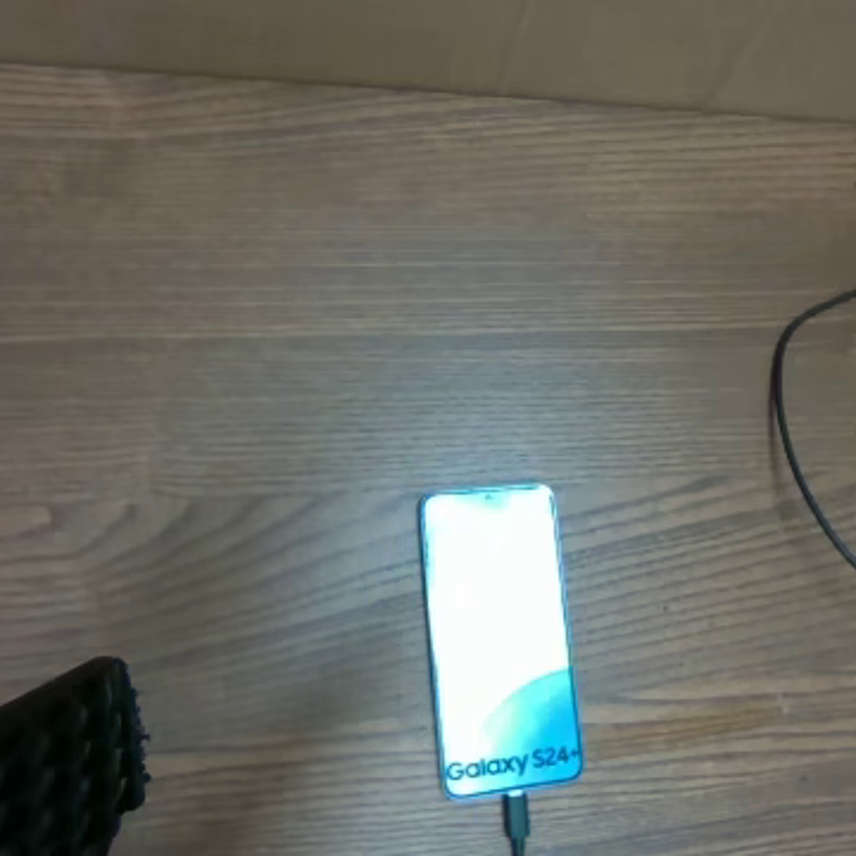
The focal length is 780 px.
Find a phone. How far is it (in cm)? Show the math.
Position in the image: (493, 567)
Endpoints: (486, 488), (513, 788)
Span in the image = √((513 − 486)² + (788 − 488)²) = 301 px
True span ≈ 15.7 cm
Distance from the camera = focal length × true span ÷ span in the image = 780 × 15.7 ÷ 301 = 40.7 cm
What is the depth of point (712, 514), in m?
0.467
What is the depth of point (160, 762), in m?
0.371
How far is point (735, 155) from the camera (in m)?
0.532
